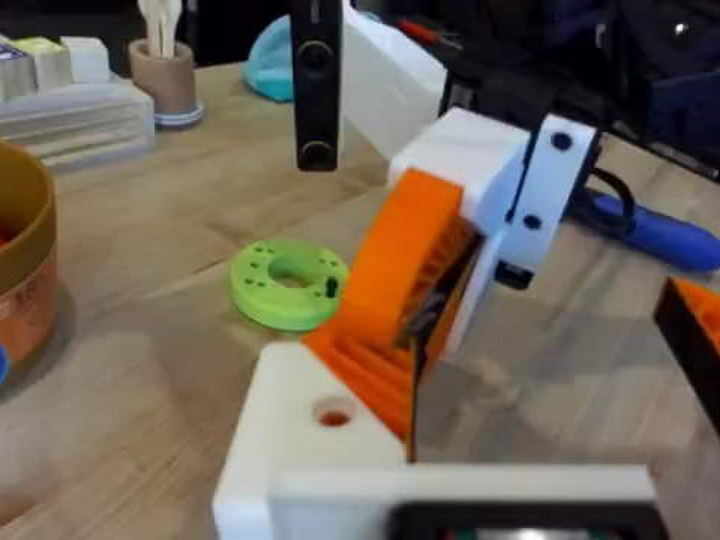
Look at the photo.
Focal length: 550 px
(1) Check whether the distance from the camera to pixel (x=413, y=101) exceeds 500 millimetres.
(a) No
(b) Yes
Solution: (a) No
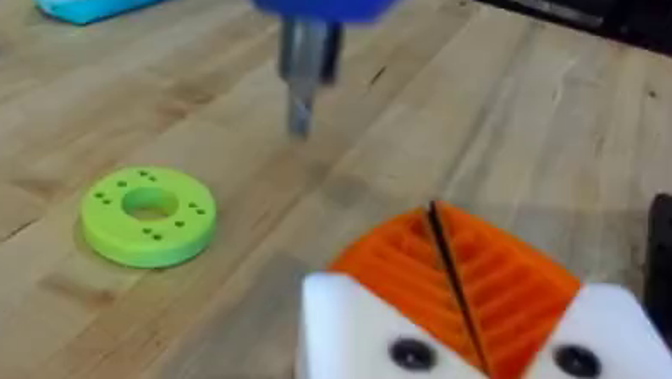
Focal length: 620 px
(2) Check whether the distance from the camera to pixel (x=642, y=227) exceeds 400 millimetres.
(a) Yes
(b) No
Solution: (a) Yes
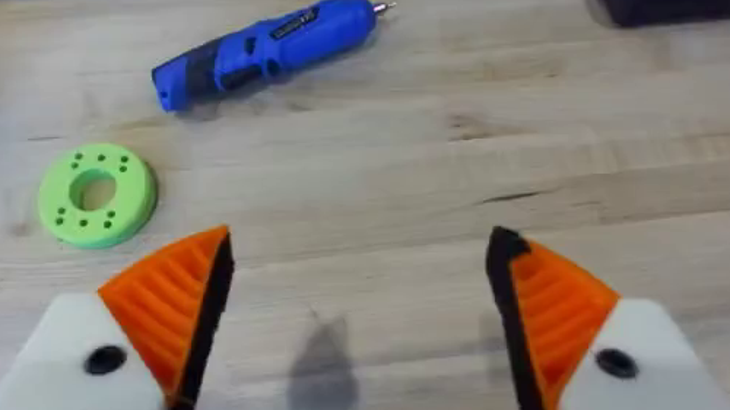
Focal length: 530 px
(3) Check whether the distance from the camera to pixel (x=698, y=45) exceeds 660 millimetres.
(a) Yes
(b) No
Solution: (b) No
